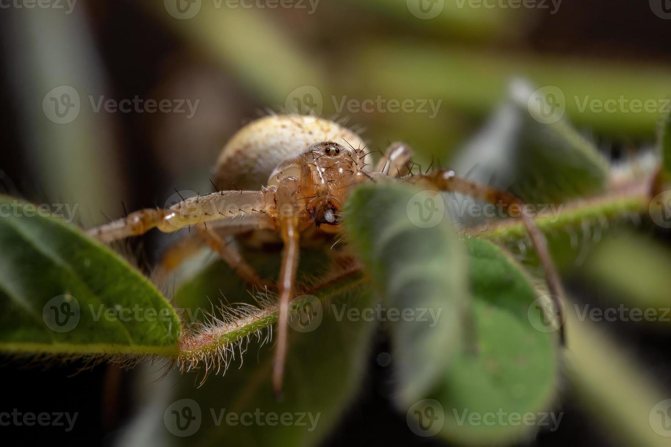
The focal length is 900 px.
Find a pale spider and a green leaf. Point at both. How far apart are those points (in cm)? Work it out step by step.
Pale spider: pixel (296, 199), depth ≈ 2.9 cm
Green leaf: pixel (412, 279), depth ≈ 2.2 cm
Gap in the image plane ≈ 0.4 cm
Depth gap = 2.9 - 2.2 = 0.7 cm
Straight-line distance = sqrt(gap in the image plane^2 + depth gap^2) = sqrt(0.4^2 + 0.7^2) = 0.8 cm
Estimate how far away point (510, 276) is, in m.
0.026
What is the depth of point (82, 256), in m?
0.027
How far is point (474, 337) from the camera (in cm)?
2.5
